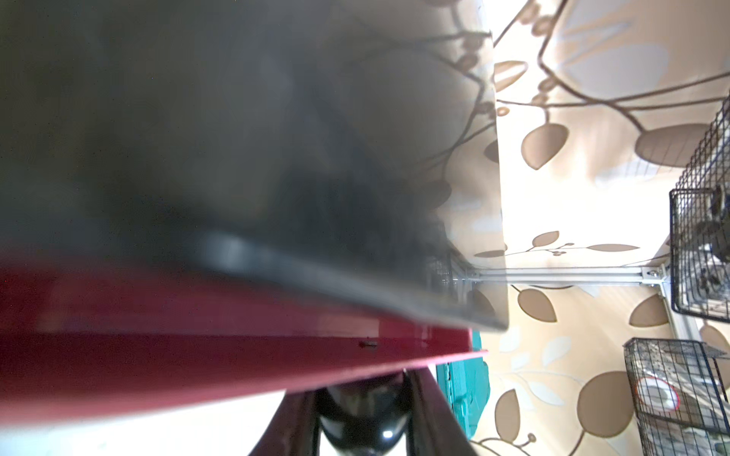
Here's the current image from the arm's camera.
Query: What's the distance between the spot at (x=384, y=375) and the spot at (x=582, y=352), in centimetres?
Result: Approximately 76.0 cm
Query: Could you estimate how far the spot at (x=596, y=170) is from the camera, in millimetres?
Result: Approximately 353 mm
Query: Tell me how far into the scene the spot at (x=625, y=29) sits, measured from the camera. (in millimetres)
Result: Approximately 216 mm
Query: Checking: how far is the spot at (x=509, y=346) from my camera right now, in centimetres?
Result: Approximately 67.6 cm
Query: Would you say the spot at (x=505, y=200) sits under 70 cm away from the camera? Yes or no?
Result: Yes
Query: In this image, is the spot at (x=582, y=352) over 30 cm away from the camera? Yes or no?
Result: Yes
